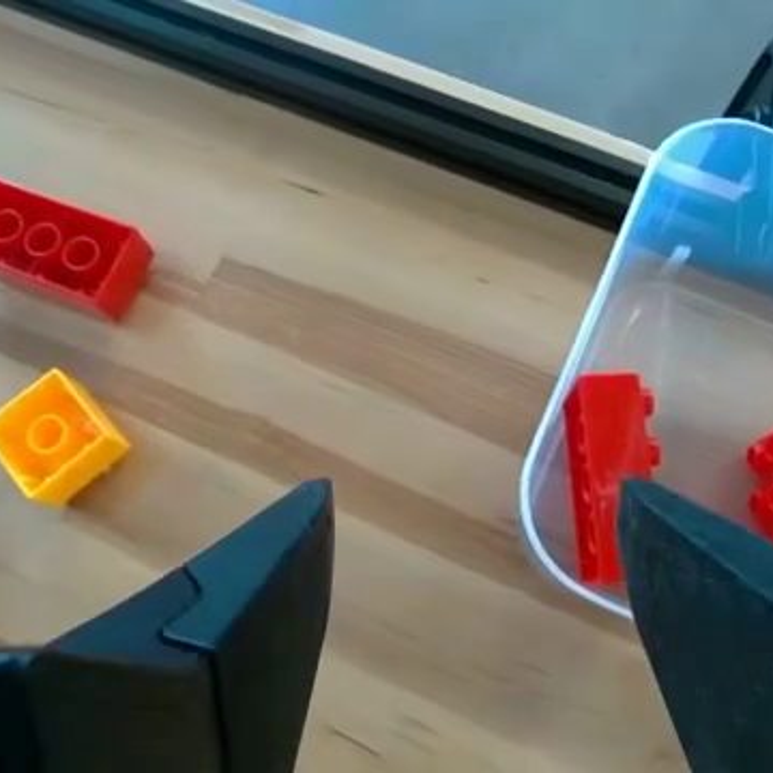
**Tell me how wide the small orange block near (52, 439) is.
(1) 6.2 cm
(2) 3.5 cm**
(2)

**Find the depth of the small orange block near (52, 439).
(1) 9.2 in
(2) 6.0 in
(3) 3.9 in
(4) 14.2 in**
(1)

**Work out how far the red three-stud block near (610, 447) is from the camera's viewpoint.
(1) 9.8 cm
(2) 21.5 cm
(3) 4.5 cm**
(2)

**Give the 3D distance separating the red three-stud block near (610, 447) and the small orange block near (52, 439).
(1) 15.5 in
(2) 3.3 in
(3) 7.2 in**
(3)

